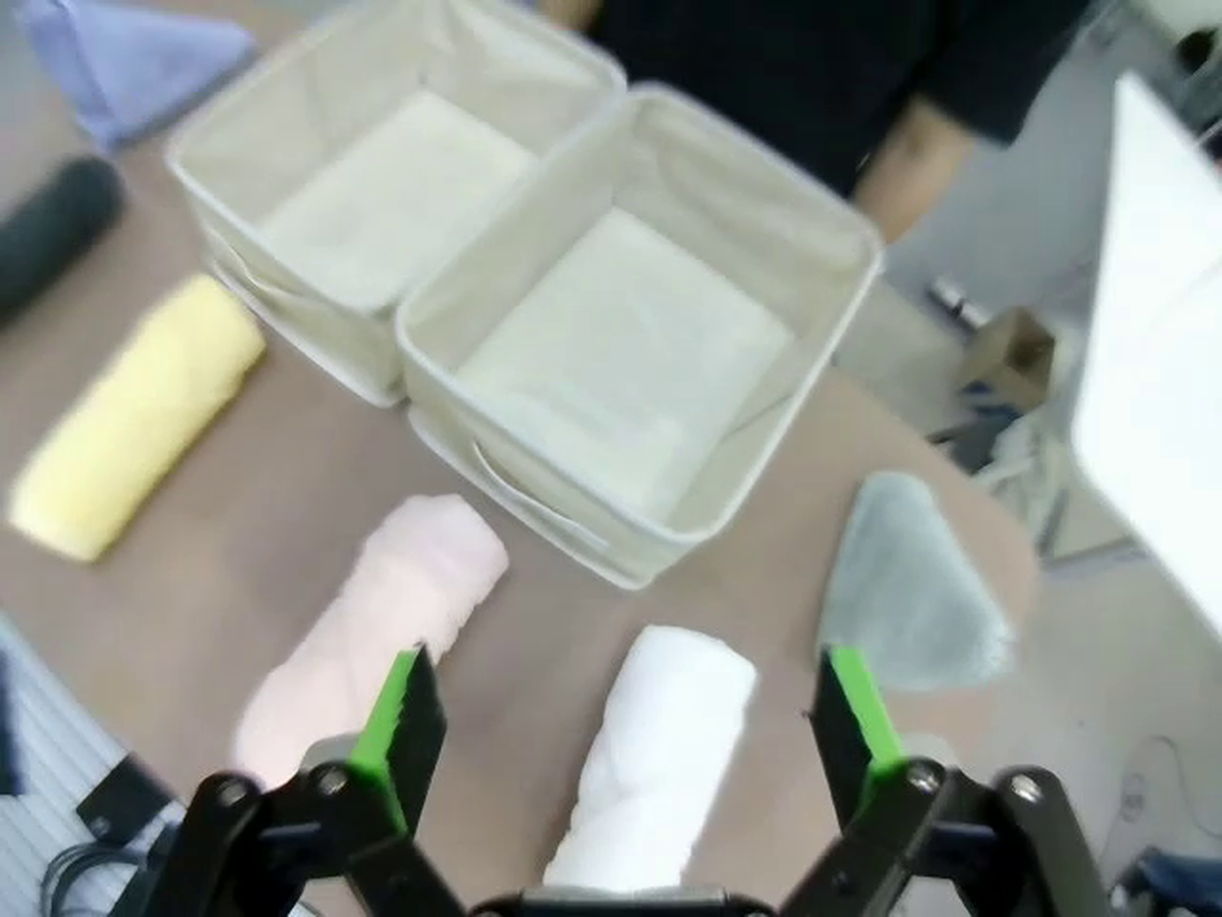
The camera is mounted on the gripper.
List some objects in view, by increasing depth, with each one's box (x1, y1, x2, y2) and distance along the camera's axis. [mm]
1. white rolled towel: [544, 625, 756, 892], 396 mm
2. yellow rolled towel: [8, 275, 265, 562], 400 mm
3. pink rolled towel: [235, 495, 508, 787], 401 mm
4. gray folded cloth: [815, 472, 1014, 692], 428 mm
5. blue folded cloth: [17, 0, 256, 151], 441 mm
6. beige fabric storage bin: [397, 86, 882, 588], 539 mm
7. beige fabric storage bin: [168, 0, 624, 405], 540 mm
8. cardboard box: [957, 308, 1056, 415], 1679 mm

